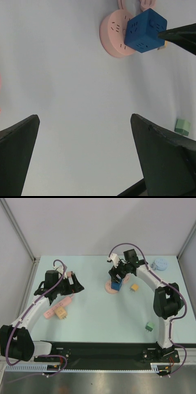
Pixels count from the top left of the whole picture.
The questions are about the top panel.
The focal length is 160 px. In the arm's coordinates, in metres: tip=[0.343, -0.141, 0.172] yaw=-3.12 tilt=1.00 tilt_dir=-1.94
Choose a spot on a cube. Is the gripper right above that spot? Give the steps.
Cube: at (145, 30)
Spot straight below the gripper: (40, 110)
Gap right in the image ≈ 0.178 m
Gap up in the image ≈ 0.150 m
Image right, in the arm's axes = (cos(yaw), sin(yaw)) = (cos(-3.12), sin(-3.12)) = (-1.000, -0.022)
Image up, in the arm's axes = (-sin(yaw), cos(yaw)) = (0.022, -1.000)
Move = gap right · image right + gap up · image up = 0.178 · (-1.000, -0.022) + 0.150 · (0.022, -1.000) = (-0.175, -0.154) m
New position = tip + move = (0.343, -0.141) + (-0.175, -0.154) = (0.168, -0.295) m
Distance to move = √((-0.175)² + (-0.154)²) = 0.233 m
Lined up (within 0.02 m)? 0.233 ≥ 0.02, so no
